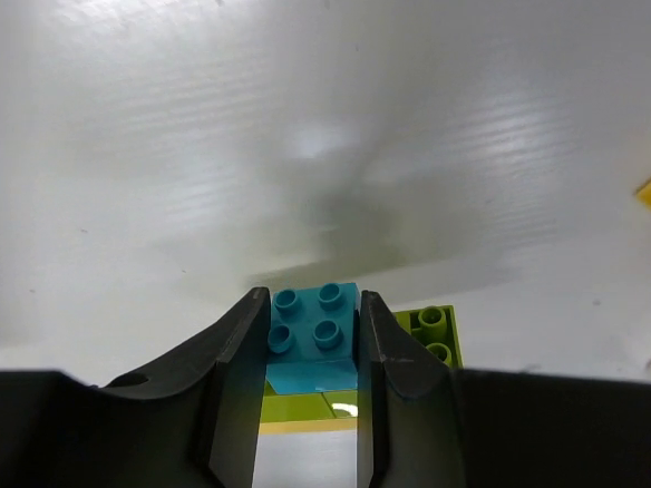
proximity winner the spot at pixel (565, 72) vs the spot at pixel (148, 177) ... spot at pixel (565, 72)
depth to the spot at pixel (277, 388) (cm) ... 14.3
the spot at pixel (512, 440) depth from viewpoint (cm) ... 3.1
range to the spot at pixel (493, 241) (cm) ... 18.8
